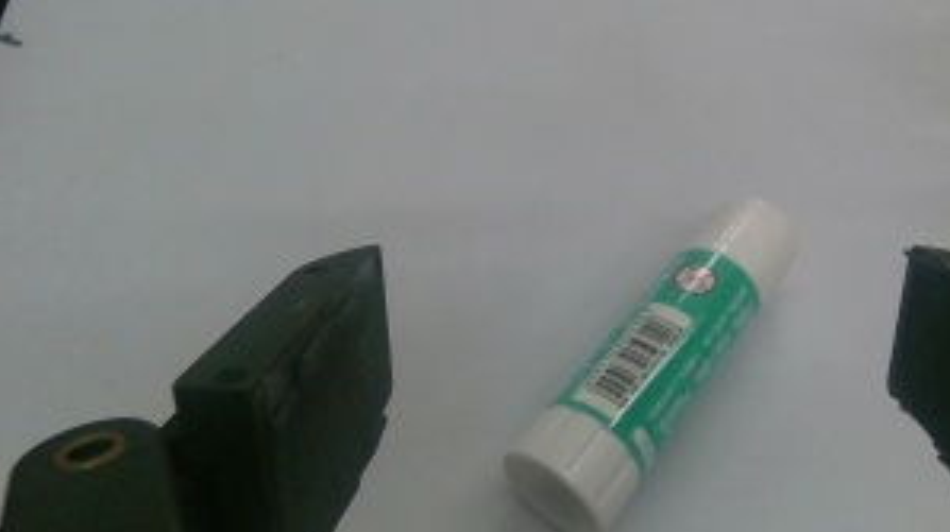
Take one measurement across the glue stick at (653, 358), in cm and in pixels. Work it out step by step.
Real span ≈ 2.2 cm
Opposite edges: (617, 331), (696, 391)
Span in the image = √((696 - 617)² + (391 - 331)²) = 99 px
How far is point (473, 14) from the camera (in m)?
0.25
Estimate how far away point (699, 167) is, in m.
0.23
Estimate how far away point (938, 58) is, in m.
0.29
